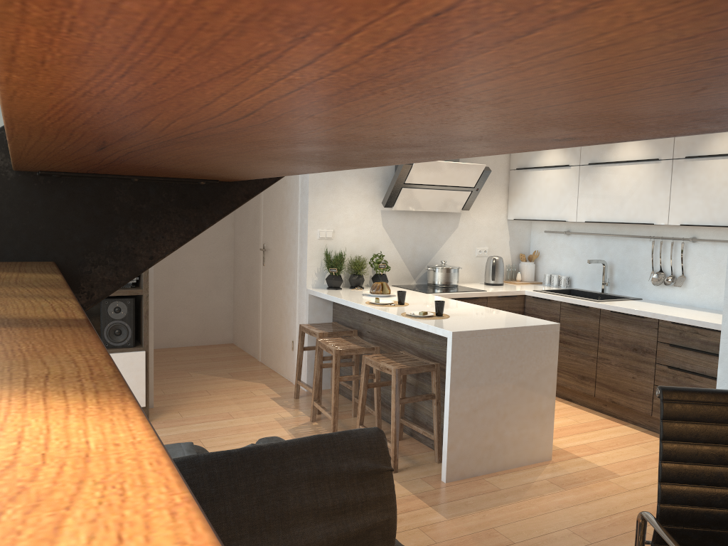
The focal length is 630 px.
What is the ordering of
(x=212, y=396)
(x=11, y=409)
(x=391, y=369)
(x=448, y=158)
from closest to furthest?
1. (x=11, y=409)
2. (x=448, y=158)
3. (x=391, y=369)
4. (x=212, y=396)

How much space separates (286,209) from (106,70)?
5.33 m

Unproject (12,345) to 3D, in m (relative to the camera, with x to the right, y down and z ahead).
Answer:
(-0.20, 0.04, 0.36)

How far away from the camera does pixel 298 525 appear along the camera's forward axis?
1.28m

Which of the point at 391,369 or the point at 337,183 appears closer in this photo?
the point at 391,369

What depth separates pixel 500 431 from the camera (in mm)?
3645

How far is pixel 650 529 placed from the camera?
9.95 ft

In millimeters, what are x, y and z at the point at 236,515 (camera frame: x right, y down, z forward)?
(-249, 473, 1232)

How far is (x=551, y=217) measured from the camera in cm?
557

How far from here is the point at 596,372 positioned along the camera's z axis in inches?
190

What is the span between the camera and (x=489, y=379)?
356 centimetres

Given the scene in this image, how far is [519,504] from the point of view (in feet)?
10.7

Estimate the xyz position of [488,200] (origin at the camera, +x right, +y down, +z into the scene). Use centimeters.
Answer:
(118, -68, 594)

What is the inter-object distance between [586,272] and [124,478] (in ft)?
19.1

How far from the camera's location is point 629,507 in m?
3.25

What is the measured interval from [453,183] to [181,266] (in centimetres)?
303

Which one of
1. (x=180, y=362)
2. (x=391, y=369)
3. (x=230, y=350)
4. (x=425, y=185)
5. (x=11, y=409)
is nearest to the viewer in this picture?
(x=11, y=409)

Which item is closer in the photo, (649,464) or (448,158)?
(448,158)

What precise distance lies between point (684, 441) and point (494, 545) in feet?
4.35

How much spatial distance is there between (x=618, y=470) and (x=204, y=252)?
4595 millimetres

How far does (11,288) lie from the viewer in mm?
593

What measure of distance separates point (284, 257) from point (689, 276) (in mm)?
3266

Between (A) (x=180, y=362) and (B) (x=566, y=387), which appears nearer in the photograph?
(B) (x=566, y=387)
